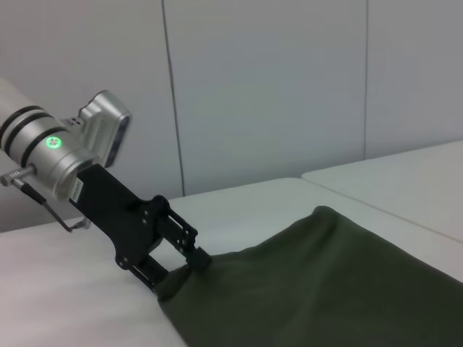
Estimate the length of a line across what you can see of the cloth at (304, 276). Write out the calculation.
Actual size ≈ 27.5 cm
Edge pixels: (168, 276), (448, 276)
Apparent size = 448 − 168 = 280 px
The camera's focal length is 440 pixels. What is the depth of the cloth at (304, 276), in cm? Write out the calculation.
Distance from the camera = focal length × actual size ÷ apparent size = 440 × 27.5 ÷ 280 = 43.2 cm
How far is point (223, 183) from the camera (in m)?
0.830
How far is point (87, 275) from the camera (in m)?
0.486
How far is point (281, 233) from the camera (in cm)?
52.0
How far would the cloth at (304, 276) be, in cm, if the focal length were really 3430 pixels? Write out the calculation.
Distance from the camera = focal length × actual size ÷ apparent size = 3430 × 27.5 ÷ 280 = 336.9 cm
